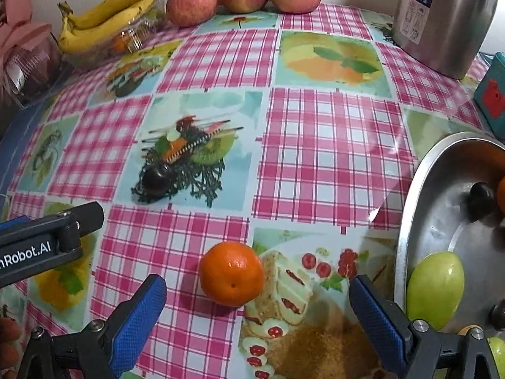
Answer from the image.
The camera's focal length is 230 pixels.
To get the steel bowl at column 437, row 220 more centred, should the arm rotate the camera a bit right?
Answer: yes
Which vertical line of a 3x3 composition grid lies farther from the steel bowl at column 437, row 220: right or left?
Answer: left
